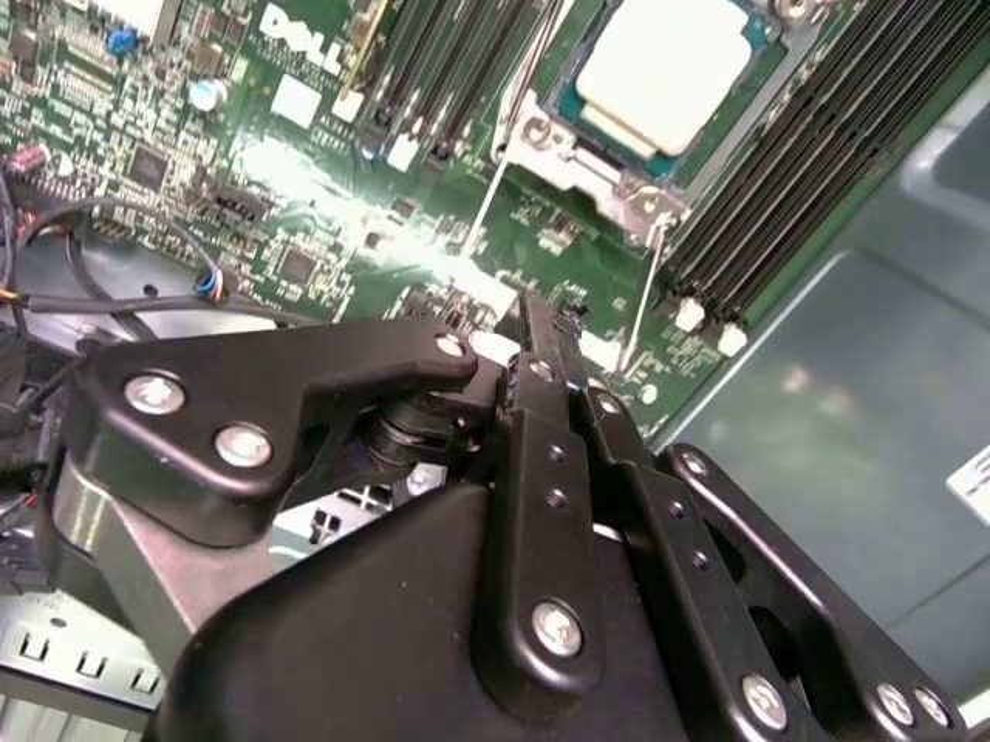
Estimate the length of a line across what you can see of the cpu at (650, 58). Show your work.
True span ≈ 4.3 cm
Opposite edges: (605, 27), (718, 106)
Span in the image = √((718 - 605)² + (106 - 27)²) = 138 px
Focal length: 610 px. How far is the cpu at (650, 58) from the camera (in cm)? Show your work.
Distance = focal length · true span / span in the image = 610 · 4.3 / 138 = 19.0 cm
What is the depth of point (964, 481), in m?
0.145
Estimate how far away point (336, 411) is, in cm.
9.1
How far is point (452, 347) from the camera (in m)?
0.114
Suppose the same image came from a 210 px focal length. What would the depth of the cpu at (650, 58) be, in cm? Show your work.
Distance = focal length · true span / span in the image = 210 · 4.3 / 138 = 6.5 cm
